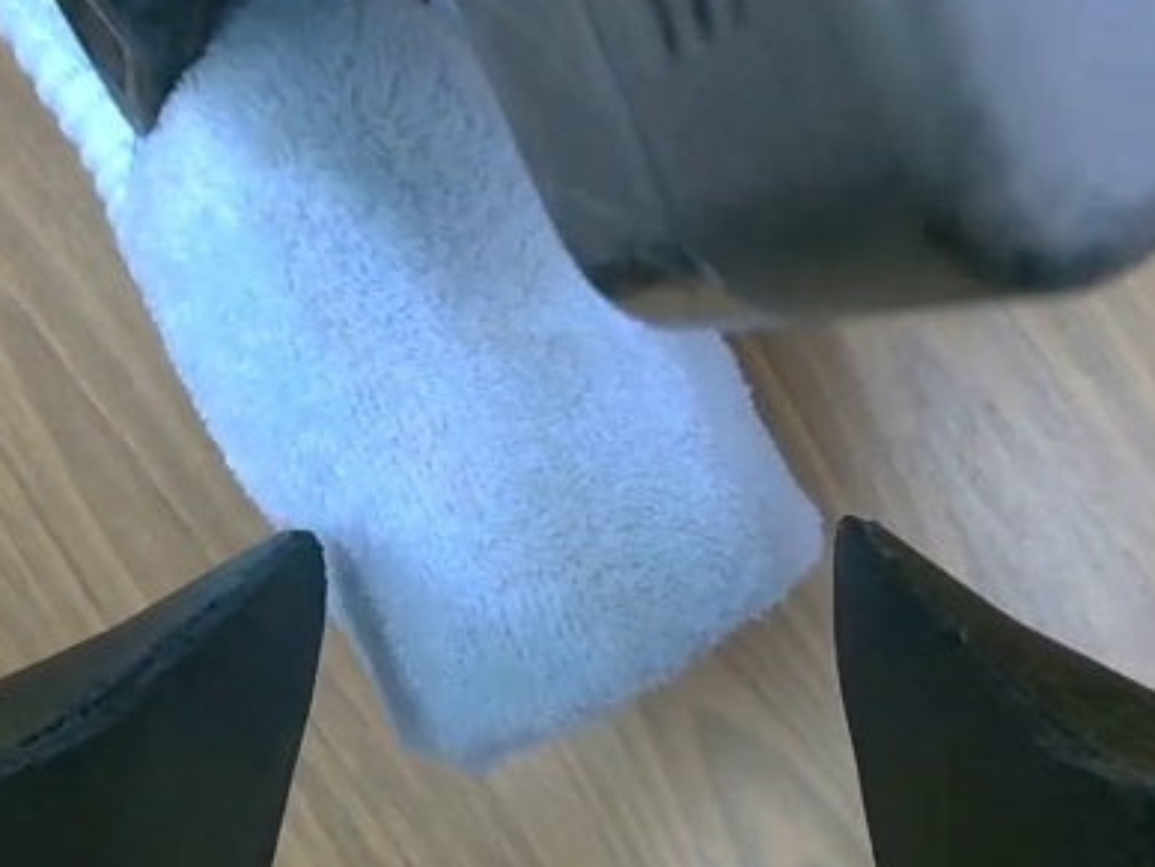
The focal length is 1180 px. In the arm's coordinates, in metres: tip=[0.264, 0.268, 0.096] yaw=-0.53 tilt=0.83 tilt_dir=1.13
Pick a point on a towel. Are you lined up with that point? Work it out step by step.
Towel: at (540, 481)
Spot straight below the gripper: (575, 554)
Error right in the picture ≈ -0.004 m
Error up in the picture ≈ 0.009 m
Picture right, in the arm's axes = (cos(yaw), sin(yaw)) = (cos(-0.53), sin(-0.53)) = (0.863, -0.506)
Picture up, in the arm's axes = (-sin(yaw), cos(yaw)) = (0.506, 0.863)
Move = error right * picture right + error up * picture up = -0.004 * (0.863, -0.506) + 0.009 * (0.506, 0.863) = (0.001, 0.010) m
Target = tip + move = (0.264, 0.268) + (0.001, 0.010) = (0.265, 0.278) m
Distance to move = sqrt(0.001^2 + 0.010^2) = 0.010 m
Lined up (within 0.02 m)? 0.010 < 0.02, so yes
